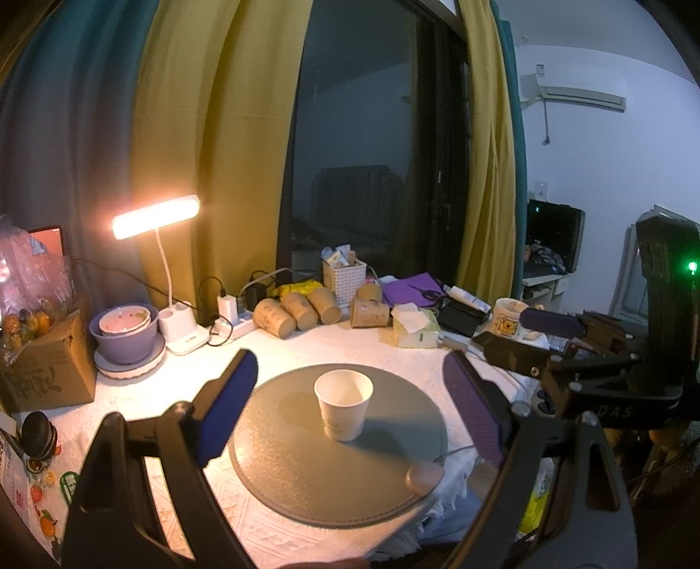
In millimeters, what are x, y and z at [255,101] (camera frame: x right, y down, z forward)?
(-202, -398, 464)

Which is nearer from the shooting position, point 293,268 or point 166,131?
point 166,131

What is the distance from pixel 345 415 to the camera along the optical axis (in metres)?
0.296

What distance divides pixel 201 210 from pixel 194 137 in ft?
0.544

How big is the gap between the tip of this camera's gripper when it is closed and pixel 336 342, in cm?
46.2

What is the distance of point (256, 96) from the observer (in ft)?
1.505

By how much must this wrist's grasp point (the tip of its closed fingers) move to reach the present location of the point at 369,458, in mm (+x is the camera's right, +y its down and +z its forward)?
(28, 192, 164)

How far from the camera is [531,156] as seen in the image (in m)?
1.613

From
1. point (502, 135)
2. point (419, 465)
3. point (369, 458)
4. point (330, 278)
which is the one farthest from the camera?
point (502, 135)

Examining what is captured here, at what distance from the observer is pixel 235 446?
0.963ft

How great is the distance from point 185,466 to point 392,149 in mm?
1223

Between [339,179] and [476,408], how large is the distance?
2.928ft

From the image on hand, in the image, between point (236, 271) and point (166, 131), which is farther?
point (236, 271)

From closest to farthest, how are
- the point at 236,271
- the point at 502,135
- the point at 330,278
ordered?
the point at 236,271 → the point at 330,278 → the point at 502,135

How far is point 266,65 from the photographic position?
432mm

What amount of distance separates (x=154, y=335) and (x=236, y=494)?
14.01 inches

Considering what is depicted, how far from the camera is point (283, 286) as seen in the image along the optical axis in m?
0.709

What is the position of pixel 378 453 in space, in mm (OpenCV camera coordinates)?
(40, 224, 302)

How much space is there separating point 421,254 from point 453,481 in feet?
3.817

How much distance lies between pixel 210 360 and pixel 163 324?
135 millimetres

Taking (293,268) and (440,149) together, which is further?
(440,149)

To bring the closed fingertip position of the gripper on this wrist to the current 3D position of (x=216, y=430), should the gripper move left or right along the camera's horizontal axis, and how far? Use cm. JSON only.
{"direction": "left", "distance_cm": 4.6}

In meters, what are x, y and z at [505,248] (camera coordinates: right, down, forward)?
(0.772, -0.173, 1.143)

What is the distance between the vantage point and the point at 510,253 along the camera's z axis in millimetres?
1139

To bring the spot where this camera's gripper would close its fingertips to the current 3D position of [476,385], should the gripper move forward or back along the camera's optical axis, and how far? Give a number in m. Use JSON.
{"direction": "back", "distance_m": 0.043}

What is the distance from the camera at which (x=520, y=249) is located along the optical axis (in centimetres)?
111.3

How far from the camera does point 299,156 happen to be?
2.371ft
